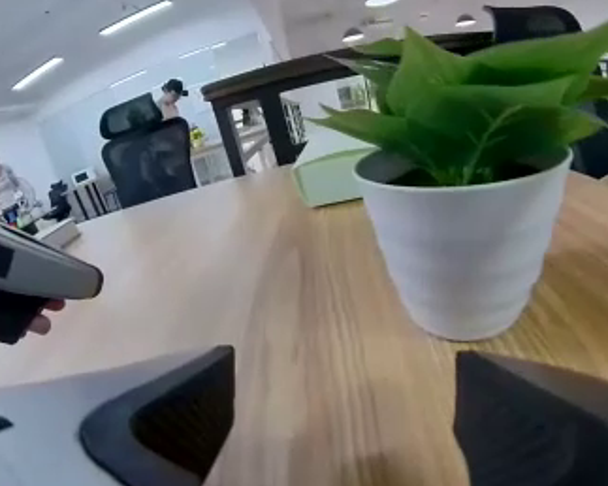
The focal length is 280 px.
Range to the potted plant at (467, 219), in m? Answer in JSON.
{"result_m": 0.099}
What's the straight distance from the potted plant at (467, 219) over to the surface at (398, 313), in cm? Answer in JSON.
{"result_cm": 9.3}
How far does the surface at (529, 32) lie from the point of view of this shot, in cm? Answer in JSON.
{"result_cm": 48.4}
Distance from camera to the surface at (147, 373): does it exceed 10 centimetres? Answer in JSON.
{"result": false}
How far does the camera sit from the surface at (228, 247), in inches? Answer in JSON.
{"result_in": 13.4}
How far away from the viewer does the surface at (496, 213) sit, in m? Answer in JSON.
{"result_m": 0.094}
